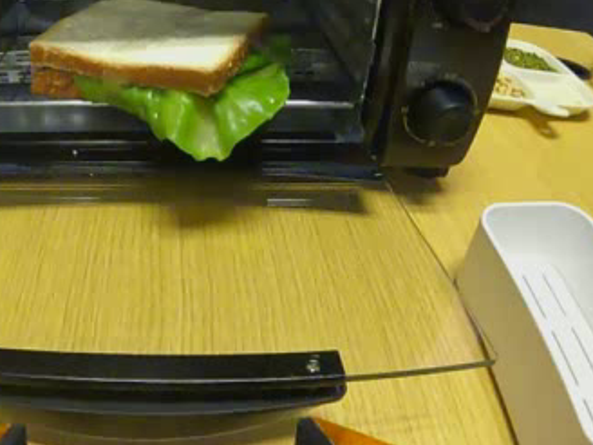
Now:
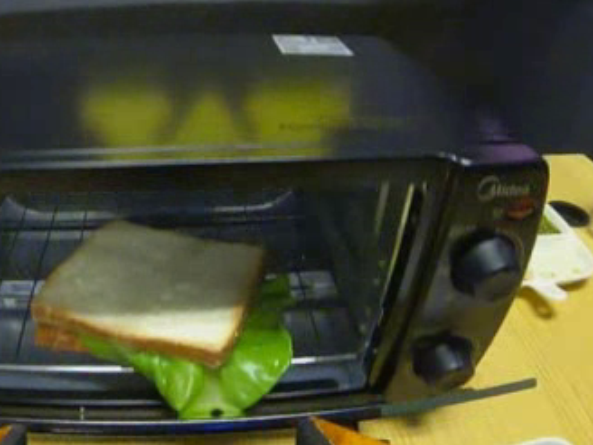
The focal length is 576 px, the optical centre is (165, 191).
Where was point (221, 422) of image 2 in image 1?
[216, 166]
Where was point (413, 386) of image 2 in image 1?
[410, 143]
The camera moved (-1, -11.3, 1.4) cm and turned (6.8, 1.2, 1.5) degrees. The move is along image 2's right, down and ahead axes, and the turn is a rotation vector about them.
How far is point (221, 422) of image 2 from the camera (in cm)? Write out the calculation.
Match in image 1: (216, 166)
Lens distortion: too large to triangulate
Estimated depth: about 26.5 cm
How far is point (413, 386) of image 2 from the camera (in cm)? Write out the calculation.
Match in image 1: (410, 143)
Lens distortion: too large to triangulate
Estimated depth: about 26.1 cm
